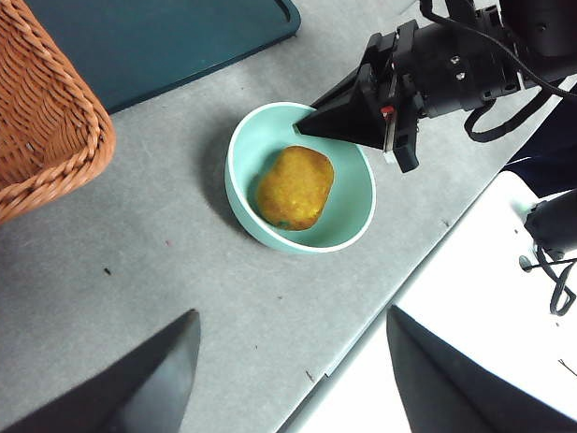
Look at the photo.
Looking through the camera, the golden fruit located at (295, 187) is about 31.1 cm away.
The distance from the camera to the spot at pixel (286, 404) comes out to 29.6 cm.
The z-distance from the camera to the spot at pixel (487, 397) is 7.5 cm.
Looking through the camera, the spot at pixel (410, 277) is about 39.1 cm away.
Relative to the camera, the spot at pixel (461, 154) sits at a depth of 48.5 cm.
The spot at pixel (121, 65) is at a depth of 33.4 cm.
